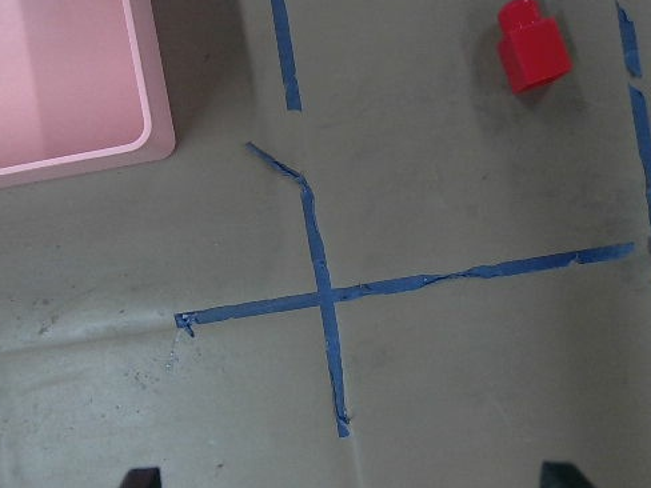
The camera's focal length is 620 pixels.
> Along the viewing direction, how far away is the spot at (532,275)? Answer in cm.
Estimated at 45 cm.
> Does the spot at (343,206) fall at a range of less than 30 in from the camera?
Yes
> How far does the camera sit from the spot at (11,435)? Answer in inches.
Approximately 17 in.
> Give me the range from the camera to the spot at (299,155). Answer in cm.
Roughly 44 cm from the viewpoint.
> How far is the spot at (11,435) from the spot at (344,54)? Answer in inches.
Estimated: 14 in.
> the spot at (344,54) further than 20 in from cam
No
